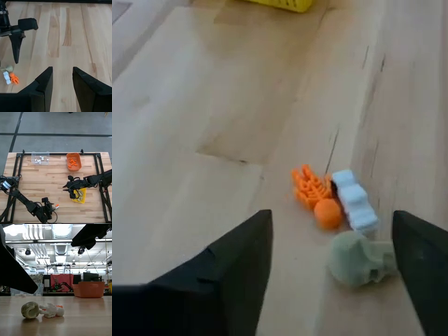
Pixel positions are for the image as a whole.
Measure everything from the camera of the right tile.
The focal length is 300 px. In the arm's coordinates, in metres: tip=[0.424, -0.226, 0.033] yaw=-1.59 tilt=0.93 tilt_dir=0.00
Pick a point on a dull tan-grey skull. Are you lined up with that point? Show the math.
Dull tan-grey skull: at (358, 260)
Spot straight below the gripper: (331, 245)
Error right in the picture ≈ 0.011 m
Error up in the picture ≈ -0.007 m
Picture right, in the arm's axes = (cos(yaw), sin(yaw)) = (cos(-1.59), sin(-1.59)) = (-0.019, -1.000)
Picture up, in the arm's axes = (-sin(yaw), cos(yaw)) = (1.000, -0.019)
Move = error right · picture right + error up · picture up = 0.011 · (-0.019, -1.000) + (-0.007) · (1.000, -0.019) = (-0.007, -0.011) m
New position = tip + move = (0.424, -0.226) + (-0.007, -0.011) = (0.417, -0.237) m
Distance to move = √((-0.007)² + (-0.011)²) = 0.013 m
Lined up (within 0.02 m)? 0.013 < 0.02, so yes
